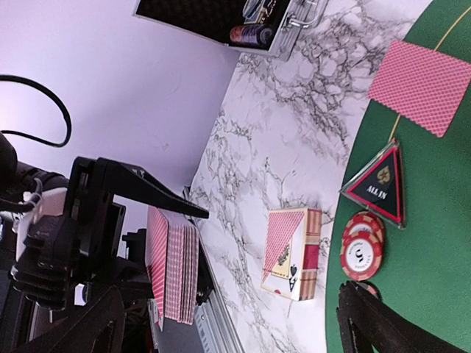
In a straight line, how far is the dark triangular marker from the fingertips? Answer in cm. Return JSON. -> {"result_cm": 15.0}
